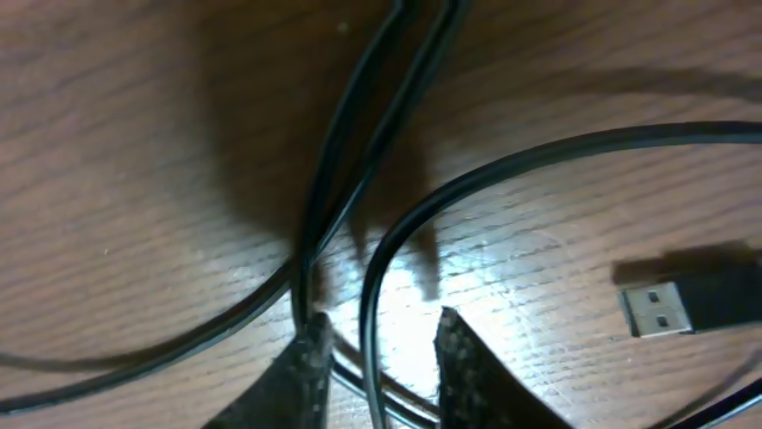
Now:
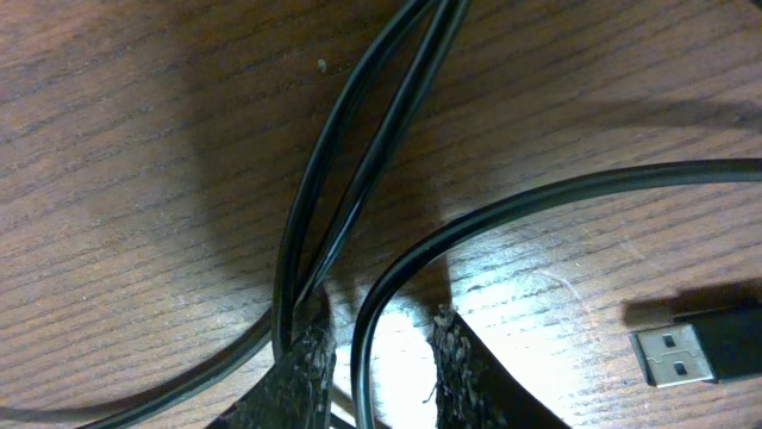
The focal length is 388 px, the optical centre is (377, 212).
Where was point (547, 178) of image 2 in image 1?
[548, 142]
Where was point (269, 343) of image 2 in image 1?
[282, 299]
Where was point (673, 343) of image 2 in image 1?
[657, 299]
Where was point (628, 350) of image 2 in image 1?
[616, 308]
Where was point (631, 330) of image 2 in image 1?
[619, 288]
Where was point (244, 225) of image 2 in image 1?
[263, 183]
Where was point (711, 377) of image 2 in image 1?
[689, 328]
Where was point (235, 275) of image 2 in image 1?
[253, 232]
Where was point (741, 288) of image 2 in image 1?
[720, 251]
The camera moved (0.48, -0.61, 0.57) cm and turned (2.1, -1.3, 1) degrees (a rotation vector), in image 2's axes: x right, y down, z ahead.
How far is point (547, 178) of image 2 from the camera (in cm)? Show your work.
Match in image 1: (548, 142)
Lens distortion: small
Without the rotation = (548, 142) rotated by (-2.1, 1.3, -1) degrees = (556, 153)
Parallax in y = 153 - 178 = -25 px
Pixels from centre = 153 - 212 = -59 px
Depth = (focal length * move down - pixels from centre * move ahead) / parallax = (388 * (-0.61) - (-59) * 0.57) / (-25) = (-236.68 - (-33.63)) / (-25) = -203.05 / (-25) = 8.1 cm
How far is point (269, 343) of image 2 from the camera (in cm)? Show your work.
Match in image 1: (282, 299)
Lens distortion: small
Without the rotation = (282, 299) rotated by (-2.1, 1.3, -1) degrees = (292, 315)
Parallax in y = 315 - 343 = -28 px
Pixels from centre = 315 - 212 = 103 px
Depth = (focal length * move down - pixels from centre * move ahead) / parallax = (388 * (-0.61) - 103 * 0.57) / (-28) = (-236.68 - 58.71) / (-28) = -295.39 / (-28) = 10.5 cm
